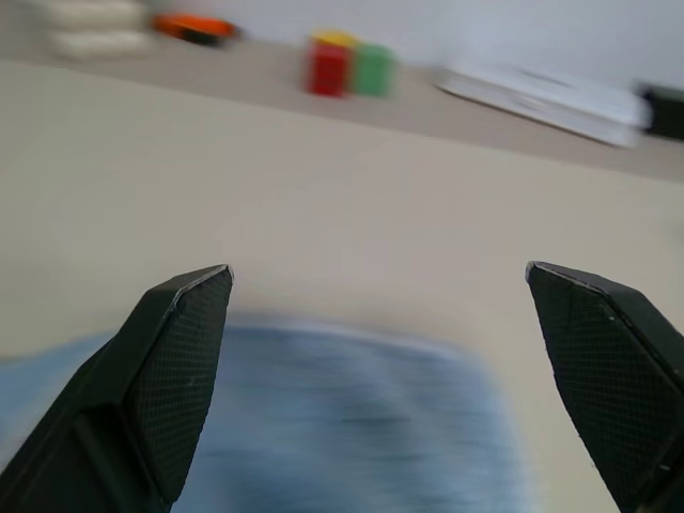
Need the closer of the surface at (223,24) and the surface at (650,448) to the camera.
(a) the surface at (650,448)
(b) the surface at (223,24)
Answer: a
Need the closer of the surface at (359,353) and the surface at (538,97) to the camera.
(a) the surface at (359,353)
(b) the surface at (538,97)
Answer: a
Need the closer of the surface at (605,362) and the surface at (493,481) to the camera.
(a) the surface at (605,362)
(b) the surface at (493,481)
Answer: a
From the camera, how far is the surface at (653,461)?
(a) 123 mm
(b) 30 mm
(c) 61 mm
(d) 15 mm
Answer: c
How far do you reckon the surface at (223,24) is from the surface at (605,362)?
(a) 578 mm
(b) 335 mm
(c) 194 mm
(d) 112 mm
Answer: a
